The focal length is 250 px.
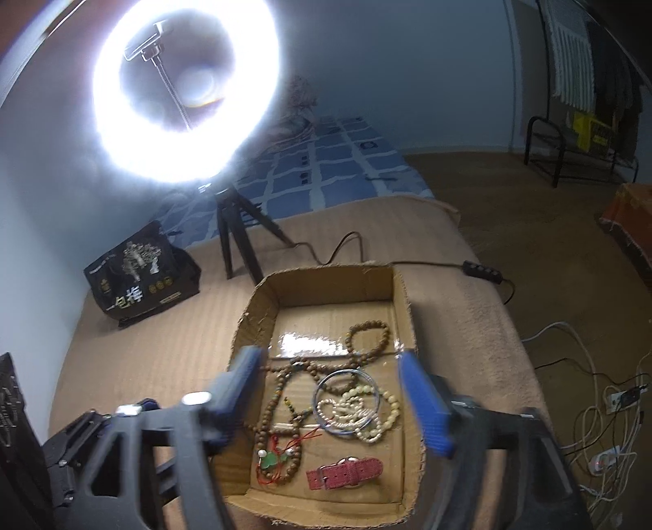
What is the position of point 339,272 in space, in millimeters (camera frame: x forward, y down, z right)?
(293, -13, 13)

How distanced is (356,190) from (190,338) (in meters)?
0.464

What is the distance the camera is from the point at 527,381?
205mm

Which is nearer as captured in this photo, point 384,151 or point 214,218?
point 214,218

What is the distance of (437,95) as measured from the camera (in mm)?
1118

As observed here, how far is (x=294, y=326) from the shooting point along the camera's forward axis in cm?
31.3

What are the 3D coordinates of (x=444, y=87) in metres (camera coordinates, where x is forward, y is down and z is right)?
(1.070, -1.210, 0.718)

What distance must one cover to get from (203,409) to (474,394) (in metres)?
0.254

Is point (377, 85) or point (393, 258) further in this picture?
point (377, 85)

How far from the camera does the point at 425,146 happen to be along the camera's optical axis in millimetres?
1390

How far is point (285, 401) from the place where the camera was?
0.770 feet

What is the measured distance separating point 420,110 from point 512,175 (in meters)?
0.687

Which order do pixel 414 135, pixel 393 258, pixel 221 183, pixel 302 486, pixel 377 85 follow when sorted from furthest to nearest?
pixel 414 135 → pixel 377 85 → pixel 393 258 → pixel 221 183 → pixel 302 486

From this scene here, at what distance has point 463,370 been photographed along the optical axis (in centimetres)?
23.5

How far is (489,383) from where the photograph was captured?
21.6 centimetres

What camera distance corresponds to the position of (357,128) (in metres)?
0.982

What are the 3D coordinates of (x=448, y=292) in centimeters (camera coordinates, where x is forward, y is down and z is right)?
(30.9, 1.2, 16.1)

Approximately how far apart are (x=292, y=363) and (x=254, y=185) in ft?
2.083

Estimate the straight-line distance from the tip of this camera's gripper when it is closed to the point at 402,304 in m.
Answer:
0.143

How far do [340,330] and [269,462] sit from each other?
17.2 cm

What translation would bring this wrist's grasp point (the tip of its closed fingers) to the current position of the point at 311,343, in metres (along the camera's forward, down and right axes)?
(0.163, 0.035, -0.021)

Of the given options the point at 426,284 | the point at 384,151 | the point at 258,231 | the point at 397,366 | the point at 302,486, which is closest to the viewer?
the point at 302,486

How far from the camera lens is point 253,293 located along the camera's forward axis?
286 mm

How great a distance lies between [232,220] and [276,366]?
0.640 ft

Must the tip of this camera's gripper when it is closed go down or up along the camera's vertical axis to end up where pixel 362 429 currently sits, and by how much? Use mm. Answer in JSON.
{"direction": "down", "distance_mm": 104}

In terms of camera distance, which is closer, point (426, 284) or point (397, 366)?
point (397, 366)

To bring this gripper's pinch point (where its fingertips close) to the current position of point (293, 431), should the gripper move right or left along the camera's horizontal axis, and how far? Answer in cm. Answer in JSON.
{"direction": "left", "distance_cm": 3.6}
